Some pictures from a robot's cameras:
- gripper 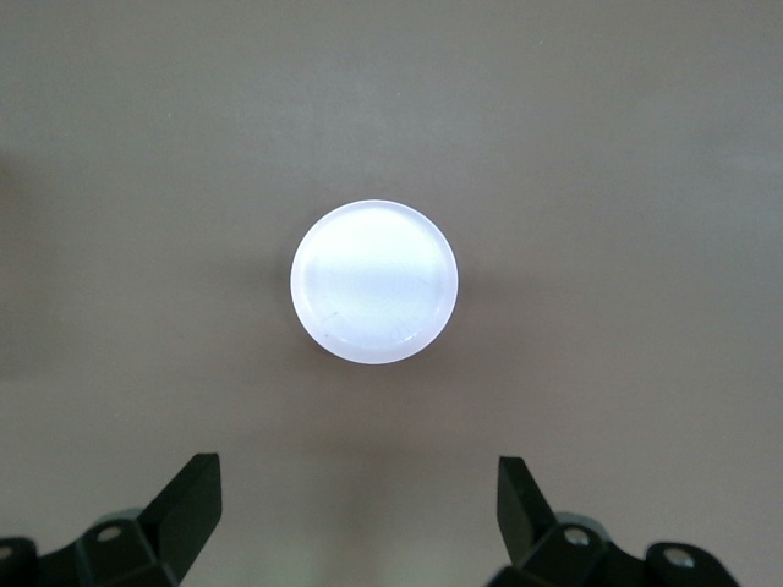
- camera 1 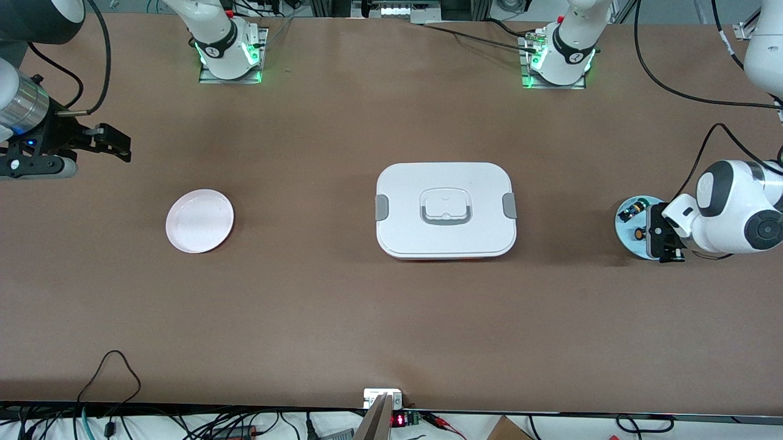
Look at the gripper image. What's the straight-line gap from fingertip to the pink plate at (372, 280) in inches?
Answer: 15.1 in
